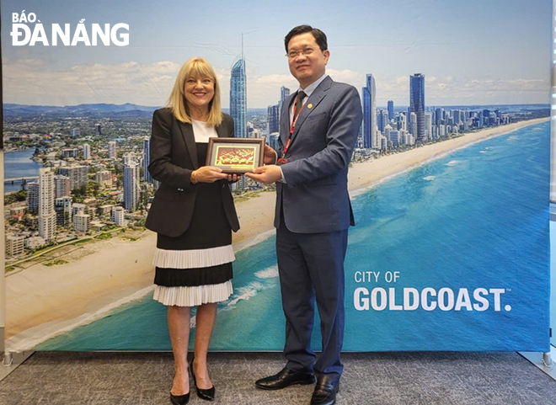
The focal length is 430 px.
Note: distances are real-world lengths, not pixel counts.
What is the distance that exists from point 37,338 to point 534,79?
3301 mm

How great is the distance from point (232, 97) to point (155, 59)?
1.64 ft

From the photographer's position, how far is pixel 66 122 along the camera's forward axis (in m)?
2.52

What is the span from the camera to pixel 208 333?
6.95 feet

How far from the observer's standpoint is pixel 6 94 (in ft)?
8.21

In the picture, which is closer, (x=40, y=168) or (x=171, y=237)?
(x=171, y=237)

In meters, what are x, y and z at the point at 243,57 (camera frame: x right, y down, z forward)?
(-0.20, -0.86, 2.53)

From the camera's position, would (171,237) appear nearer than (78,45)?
Yes

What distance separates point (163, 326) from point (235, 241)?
26.1 inches

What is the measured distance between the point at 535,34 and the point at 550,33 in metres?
0.08

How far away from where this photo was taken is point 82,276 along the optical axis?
8.24ft

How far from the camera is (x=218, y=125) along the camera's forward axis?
81.7 inches

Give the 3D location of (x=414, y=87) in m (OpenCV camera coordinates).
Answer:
(0.81, -0.69, 2.55)

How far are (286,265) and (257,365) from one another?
0.72 meters

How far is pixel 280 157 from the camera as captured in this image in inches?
81.9

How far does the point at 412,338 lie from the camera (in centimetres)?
250

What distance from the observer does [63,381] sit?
7.38 feet

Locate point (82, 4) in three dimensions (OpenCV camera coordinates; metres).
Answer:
(-1.12, -1.14, 2.46)

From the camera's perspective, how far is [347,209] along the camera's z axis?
2010 millimetres

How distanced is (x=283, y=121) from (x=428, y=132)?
3.29 ft
